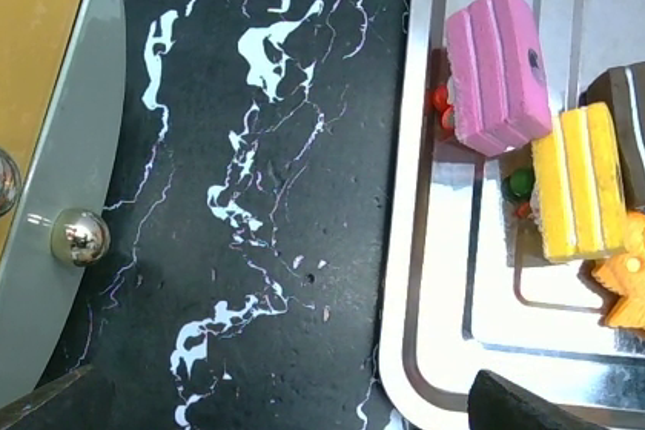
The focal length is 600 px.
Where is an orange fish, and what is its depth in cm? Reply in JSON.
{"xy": [641, 274], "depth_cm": 27.6}
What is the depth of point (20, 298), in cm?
21.4
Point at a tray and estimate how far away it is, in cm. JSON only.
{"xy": [475, 300], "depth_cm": 29.1}
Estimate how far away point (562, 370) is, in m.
0.289
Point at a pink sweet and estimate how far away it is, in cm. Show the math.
Position in the image: (498, 89)
Edge pixels: (452, 77), (543, 64)
Size in pixels = sqrt((543 - 452)^2 + (77 - 64)^2) = 92 px
Real size ≈ 4.0 cm
Depth = focal length * real size / size in pixels = 600 * 4.0 / 92 = 26.1 cm
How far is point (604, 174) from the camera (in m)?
0.260
